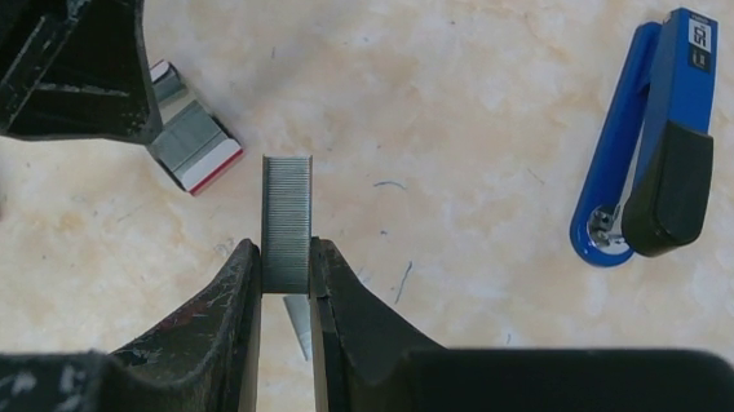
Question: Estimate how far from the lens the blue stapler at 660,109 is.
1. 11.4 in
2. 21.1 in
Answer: 1

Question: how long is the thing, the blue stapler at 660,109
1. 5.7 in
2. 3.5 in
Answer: 1

